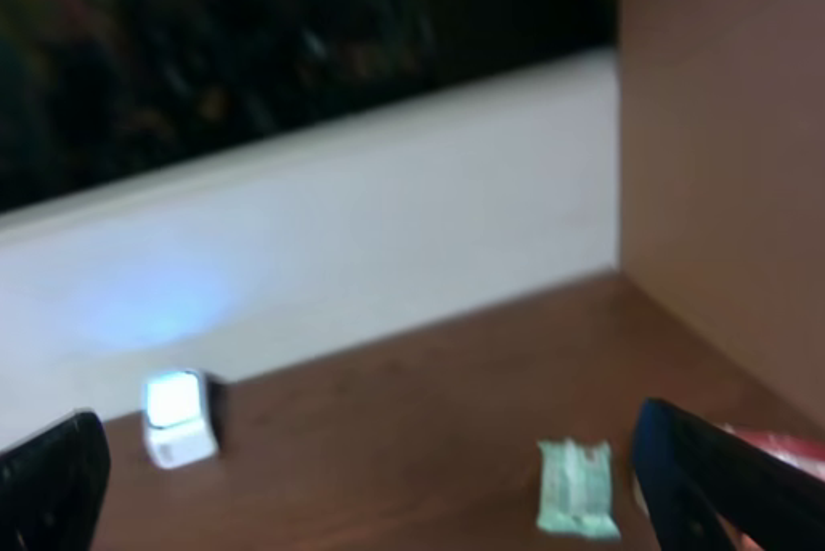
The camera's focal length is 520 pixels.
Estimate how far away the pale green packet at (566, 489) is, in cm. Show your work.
Actual size ≈ 7.9 cm
Endpoints: (541, 489), (610, 489)
Size in pixels = 610 - 541 = 69 px
Depth = focal length × actual size / size in pixels = 520 × 7.9 / 69 = 59.5 cm
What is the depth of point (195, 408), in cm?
80.9
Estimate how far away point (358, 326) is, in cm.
90.5
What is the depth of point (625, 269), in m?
0.95
